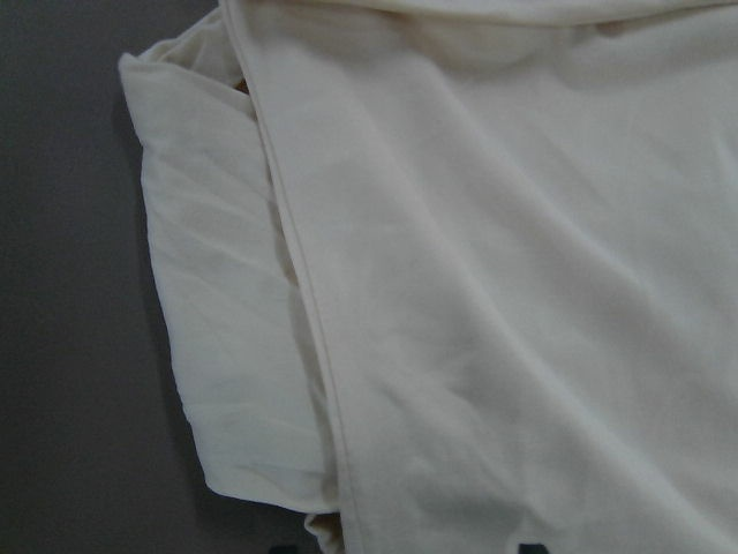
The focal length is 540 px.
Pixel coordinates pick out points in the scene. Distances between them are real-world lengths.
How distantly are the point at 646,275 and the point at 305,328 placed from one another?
12.3 cm

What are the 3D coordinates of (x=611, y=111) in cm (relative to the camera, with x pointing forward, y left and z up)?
(20.1, -9.1, 6.3)

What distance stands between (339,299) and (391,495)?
0.215 feet

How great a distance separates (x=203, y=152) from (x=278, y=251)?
0.043 metres

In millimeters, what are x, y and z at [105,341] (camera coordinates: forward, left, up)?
(183, 90, -21)

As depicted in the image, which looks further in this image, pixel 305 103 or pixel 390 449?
pixel 305 103

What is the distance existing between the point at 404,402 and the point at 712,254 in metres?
0.123

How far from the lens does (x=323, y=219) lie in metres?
0.188

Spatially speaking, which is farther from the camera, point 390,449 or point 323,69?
point 323,69

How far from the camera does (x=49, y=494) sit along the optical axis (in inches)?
6.96

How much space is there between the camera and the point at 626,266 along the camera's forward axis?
194mm

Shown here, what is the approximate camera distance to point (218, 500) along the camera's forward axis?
18.0cm

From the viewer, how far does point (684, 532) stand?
0.176 m

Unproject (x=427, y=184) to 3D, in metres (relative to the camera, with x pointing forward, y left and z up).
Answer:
(0.193, -0.021, 0.035)

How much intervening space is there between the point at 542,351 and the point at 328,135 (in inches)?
4.25

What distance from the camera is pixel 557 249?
0.194 m

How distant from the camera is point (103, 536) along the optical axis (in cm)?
17.7

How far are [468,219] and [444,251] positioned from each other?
1.6cm

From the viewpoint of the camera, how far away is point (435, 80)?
19.8 cm

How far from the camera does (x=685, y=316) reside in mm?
191
